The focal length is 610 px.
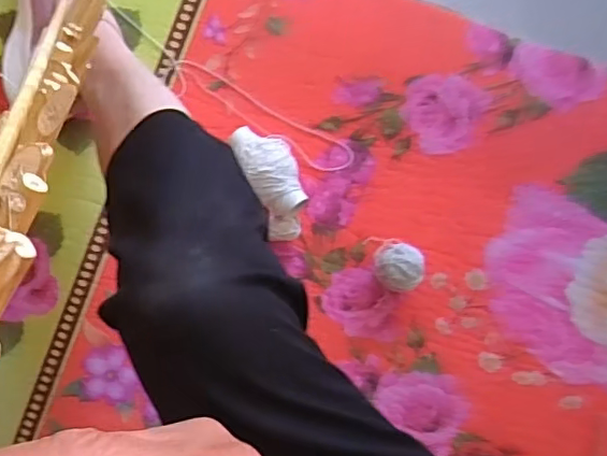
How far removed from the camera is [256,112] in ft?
2.306

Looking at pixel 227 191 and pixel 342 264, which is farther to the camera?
pixel 342 264

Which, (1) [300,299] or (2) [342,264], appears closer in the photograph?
(1) [300,299]

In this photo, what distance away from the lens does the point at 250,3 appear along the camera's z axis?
0.703 meters

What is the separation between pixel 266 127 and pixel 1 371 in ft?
1.327

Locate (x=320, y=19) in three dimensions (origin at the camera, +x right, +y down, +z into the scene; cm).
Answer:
(0.9, -22.2, 72.8)

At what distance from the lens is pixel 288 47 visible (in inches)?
29.28

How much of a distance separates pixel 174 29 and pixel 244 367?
49.6 centimetres

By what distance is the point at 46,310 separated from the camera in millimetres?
630

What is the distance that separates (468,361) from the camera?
0.753 m

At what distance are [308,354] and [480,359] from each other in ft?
1.534

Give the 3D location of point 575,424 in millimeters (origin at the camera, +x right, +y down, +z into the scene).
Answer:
(314, 240, 789)

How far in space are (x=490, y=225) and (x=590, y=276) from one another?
13.7 centimetres

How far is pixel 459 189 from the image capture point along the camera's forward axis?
763 millimetres

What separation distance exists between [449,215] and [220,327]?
50.1 centimetres

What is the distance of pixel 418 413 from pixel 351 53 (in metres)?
0.408

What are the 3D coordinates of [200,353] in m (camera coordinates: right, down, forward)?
(-0.053, 0.064, 0.300)

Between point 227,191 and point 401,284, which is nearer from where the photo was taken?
point 227,191

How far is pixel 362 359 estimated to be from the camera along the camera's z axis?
0.706 m

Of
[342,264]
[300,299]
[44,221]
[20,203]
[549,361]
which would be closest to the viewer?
[20,203]

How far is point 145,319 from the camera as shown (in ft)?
1.000

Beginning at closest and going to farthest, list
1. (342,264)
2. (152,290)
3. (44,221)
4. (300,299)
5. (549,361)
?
(152,290) < (300,299) < (44,221) < (342,264) < (549,361)

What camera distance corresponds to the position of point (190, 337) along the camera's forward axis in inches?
11.81
